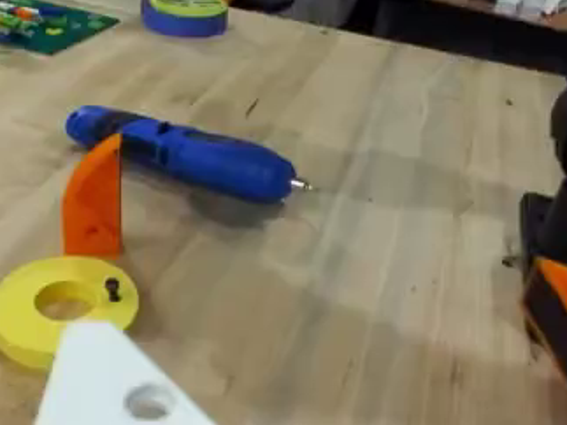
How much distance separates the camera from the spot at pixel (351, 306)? 0.443 m
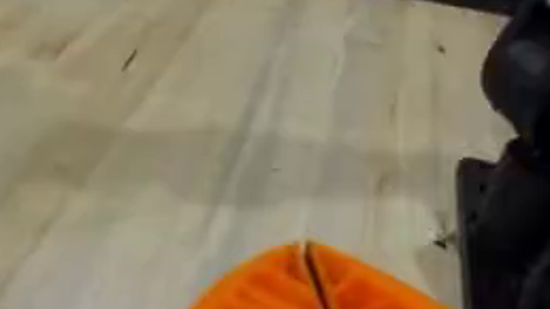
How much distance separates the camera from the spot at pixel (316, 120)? 0.655 m
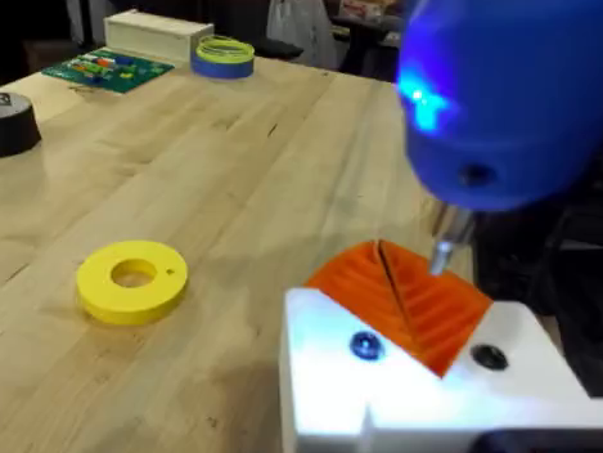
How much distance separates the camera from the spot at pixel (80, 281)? 0.366 m
